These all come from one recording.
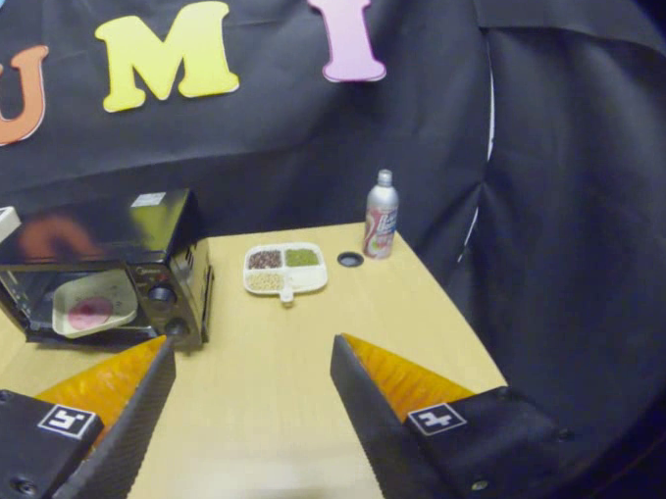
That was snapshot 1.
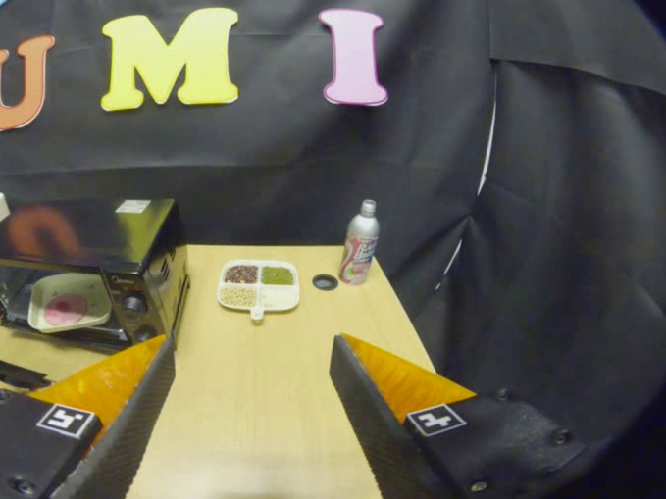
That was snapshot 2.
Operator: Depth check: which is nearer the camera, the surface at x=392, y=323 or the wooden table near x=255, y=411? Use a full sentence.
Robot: Of the surface at x=392, y=323 and the wooden table near x=255, y=411, the one in front from the camera's view is the wooden table near x=255, y=411.
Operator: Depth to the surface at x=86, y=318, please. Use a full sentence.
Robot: The surface at x=86, y=318 is at a depth of 13.8 inches.
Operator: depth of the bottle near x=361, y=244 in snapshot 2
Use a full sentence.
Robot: The bottle near x=361, y=244 in snapshot 2 has a depth from the camera of 25.1 inches.
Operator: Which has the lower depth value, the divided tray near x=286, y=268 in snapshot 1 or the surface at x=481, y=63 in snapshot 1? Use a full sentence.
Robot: Out of the divided tray near x=286, y=268 in snapshot 1 and the surface at x=481, y=63 in snapshot 1, closest to the camera is the divided tray near x=286, y=268 in snapshot 1.
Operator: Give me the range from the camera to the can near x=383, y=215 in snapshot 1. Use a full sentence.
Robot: The can near x=383, y=215 in snapshot 1 is at a depth of 24.6 inches.
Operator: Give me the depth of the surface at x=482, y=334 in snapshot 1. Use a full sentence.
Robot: The surface at x=482, y=334 in snapshot 1 sits 39.9 inches from the camera.
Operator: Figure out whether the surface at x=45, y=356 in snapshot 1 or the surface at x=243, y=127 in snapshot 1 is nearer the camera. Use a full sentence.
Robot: Comparing the surface at x=243, y=127 in snapshot 1 and the surface at x=45, y=356 in snapshot 1, the smaller distance from the camera belongs to the surface at x=45, y=356 in snapshot 1.
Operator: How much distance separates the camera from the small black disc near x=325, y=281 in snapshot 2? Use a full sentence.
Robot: The estimated depth of the small black disc near x=325, y=281 in snapshot 2 from the camera is 26.6 inches.
